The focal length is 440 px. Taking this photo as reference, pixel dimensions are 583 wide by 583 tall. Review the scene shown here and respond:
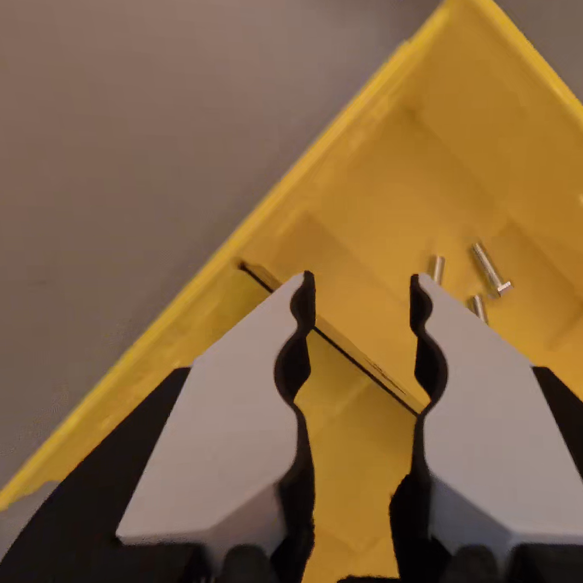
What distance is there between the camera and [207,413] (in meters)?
0.084

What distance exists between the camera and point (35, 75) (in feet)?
0.910

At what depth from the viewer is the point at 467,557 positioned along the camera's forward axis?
0.176 ft

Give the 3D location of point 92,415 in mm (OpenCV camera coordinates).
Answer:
(-78, 52, 194)

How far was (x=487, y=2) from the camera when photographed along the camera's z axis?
0.548 feet

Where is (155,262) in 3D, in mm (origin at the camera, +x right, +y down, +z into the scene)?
(-77, -16, 284)

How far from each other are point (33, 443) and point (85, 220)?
0.140 meters

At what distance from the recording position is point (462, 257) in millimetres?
275

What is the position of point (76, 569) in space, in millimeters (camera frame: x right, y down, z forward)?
(-27, 37, 61)

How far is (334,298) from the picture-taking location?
279 millimetres

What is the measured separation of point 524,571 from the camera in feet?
0.182

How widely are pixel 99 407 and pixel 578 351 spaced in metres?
0.270

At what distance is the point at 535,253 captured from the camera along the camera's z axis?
0.273 metres

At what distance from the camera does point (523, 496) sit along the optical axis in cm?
6.0
